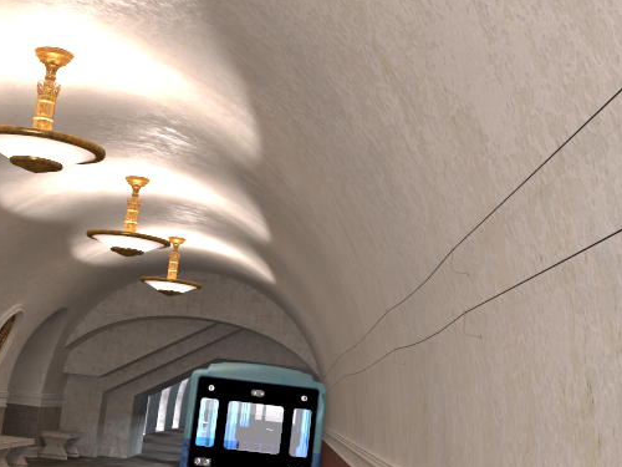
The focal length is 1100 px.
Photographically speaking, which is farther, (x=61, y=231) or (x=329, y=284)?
(x=61, y=231)

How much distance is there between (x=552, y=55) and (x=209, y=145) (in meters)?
7.88

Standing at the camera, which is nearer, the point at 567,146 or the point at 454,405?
the point at 567,146

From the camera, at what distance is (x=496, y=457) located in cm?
383

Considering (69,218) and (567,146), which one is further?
(69,218)

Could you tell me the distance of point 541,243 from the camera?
9.64 ft

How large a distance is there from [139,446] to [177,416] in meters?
24.2

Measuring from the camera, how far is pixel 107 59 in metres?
8.46

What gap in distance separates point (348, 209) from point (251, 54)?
4.25ft

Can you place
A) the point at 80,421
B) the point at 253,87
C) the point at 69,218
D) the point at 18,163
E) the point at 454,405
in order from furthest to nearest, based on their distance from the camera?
the point at 80,421, the point at 69,218, the point at 18,163, the point at 253,87, the point at 454,405

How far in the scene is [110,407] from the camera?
24692 mm

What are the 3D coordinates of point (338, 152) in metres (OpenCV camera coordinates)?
(0.16, -0.46, 6.29)

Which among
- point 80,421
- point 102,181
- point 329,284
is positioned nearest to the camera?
point 329,284

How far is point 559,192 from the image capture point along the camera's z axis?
2685mm

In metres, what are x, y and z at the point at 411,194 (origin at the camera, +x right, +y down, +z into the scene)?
(0.44, -0.17, 4.86)

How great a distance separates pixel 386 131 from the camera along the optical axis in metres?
4.80

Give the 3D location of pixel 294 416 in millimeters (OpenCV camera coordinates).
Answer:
(-263, 2854, 17359)

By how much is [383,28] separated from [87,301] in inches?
724

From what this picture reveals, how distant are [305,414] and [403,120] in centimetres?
1342

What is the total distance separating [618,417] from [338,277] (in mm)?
7427

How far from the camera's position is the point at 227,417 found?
1734 centimetres

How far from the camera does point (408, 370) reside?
6.50m

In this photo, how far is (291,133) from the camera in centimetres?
729
